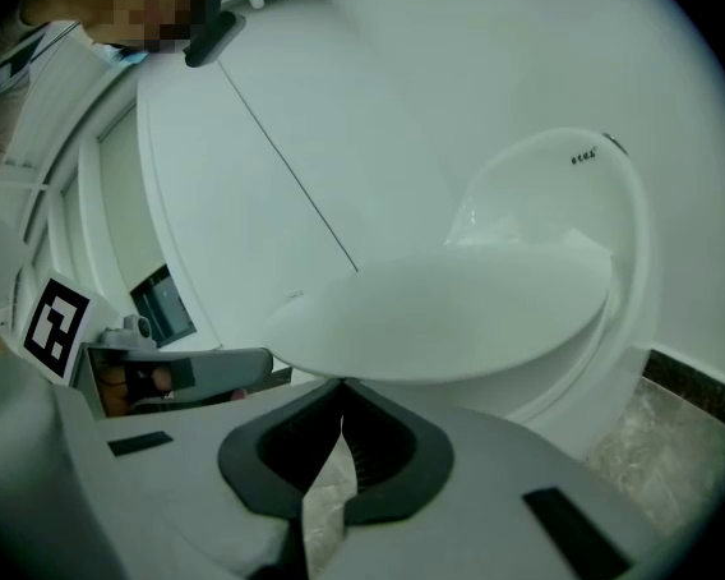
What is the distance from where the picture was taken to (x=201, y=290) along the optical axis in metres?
0.869

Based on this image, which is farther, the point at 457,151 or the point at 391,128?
the point at 391,128

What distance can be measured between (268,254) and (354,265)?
1.410 ft

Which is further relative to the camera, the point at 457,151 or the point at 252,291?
the point at 252,291

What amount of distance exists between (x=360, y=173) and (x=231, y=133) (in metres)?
0.738

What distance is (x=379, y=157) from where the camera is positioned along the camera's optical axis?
0.845 metres

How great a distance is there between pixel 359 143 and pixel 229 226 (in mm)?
788

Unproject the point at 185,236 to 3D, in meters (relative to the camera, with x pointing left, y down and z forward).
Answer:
(0.974, -0.284, 0.791)

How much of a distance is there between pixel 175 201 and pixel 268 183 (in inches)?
23.78

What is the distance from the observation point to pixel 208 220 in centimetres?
79.0

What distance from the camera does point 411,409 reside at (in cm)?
7.8

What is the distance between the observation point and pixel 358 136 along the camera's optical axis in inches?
31.72

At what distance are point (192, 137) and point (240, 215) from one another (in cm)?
62.6

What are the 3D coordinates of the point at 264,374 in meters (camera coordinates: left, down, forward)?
(0.077, 0.070, 0.138)

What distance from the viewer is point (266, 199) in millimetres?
808

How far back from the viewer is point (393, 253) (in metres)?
0.956

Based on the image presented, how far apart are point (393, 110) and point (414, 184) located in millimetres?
444

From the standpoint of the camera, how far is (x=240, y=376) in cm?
12.2

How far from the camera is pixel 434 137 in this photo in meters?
0.768

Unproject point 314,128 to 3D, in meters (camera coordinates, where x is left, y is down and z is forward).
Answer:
(0.226, -0.811, 0.764)
